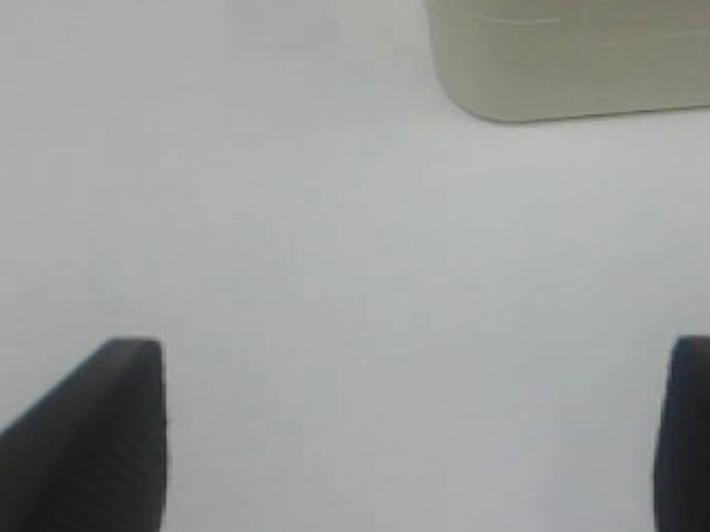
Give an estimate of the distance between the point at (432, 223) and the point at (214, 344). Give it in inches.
3.7
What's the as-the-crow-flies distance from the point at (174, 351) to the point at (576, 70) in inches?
7.2
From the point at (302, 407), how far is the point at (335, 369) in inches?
0.7
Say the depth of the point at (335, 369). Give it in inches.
16.1
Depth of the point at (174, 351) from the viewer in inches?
16.3
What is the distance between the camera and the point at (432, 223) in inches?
17.3
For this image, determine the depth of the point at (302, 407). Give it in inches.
15.8
